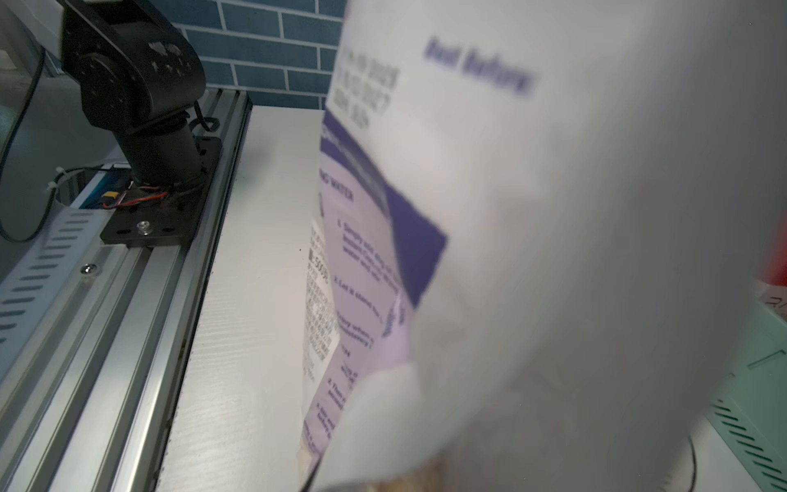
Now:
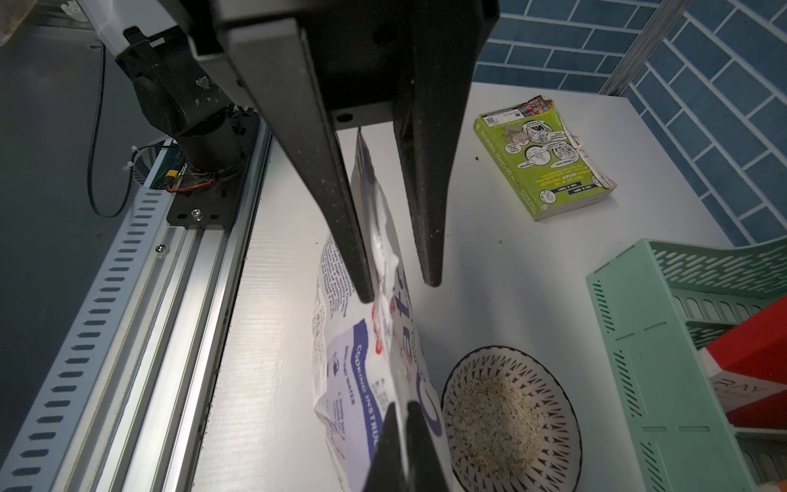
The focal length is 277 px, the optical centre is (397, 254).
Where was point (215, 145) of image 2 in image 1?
[171, 153]
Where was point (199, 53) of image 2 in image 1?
moved
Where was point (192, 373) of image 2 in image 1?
[128, 425]
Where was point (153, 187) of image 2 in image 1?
[83, 207]
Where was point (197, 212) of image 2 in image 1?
[145, 224]
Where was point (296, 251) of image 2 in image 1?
[275, 259]
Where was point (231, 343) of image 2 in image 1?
[192, 374]
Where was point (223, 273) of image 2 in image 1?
[180, 290]
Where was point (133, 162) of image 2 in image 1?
[56, 184]
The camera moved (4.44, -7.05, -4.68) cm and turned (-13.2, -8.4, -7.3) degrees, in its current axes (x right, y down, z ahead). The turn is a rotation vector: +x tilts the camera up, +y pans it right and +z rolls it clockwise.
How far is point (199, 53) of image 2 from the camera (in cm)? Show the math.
Match in image 1: it moved, so can't triangulate
Estimated depth ≈ 7.4 cm
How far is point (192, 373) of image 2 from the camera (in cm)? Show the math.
Match in image 1: (128, 425)
Lens distortion: small, but non-square pixels can throw off triangulation
Estimated depth ≈ 26.5 cm
